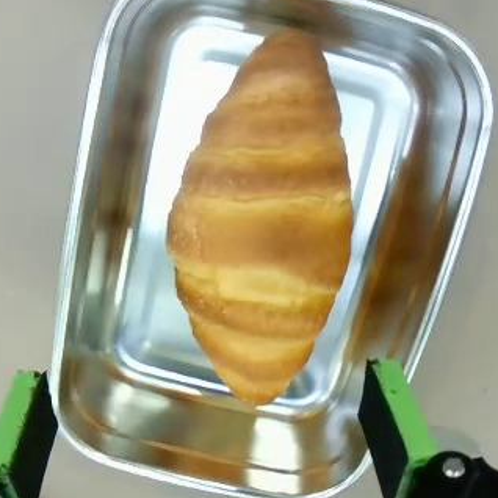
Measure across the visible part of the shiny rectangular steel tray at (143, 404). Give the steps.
Actual size: about 12.9 cm
Edge pixels: (73, 194), (447, 277)
Size in the image = sqrt((447 - 73)^2 + (277 - 194)^2) = 383 px
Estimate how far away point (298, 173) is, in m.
0.161
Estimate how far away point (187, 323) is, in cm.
25.1
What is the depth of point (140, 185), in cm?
23.3
